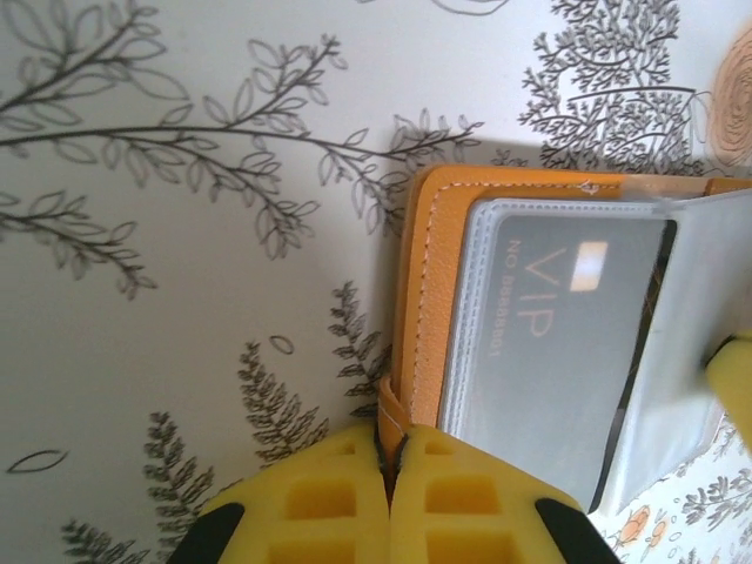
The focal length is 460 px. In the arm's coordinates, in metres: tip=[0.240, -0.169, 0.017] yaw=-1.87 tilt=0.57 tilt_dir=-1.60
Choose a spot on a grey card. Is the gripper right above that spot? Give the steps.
Grey card: at (552, 341)
Where the gripper would land: (374, 435)
Gap right in the picture ≈ 0.041 m
Gap up in the picture ≈ 0.016 m
Picture right, in the arm's axes = (cos(yaw), sin(yaw)) = (cos(-1.87), sin(-1.87)) = (-0.295, -0.956)
Picture up, in the arm's axes = (-sin(yaw), cos(yaw)) = (0.956, -0.295)
Move = gap right × picture right + gap up × picture up = 0.041 × (-0.295, -0.956) + 0.016 × (0.956, -0.295) = (0.003, -0.044) m
Goal = tip + move = (0.240, -0.169) + (0.003, -0.044) = (0.243, -0.213) m
Length of the move = √(0.003² + (-0.044)²) = 0.044 m
Lined up (within 0.02 m)? 0.044 ≥ 0.02, so no
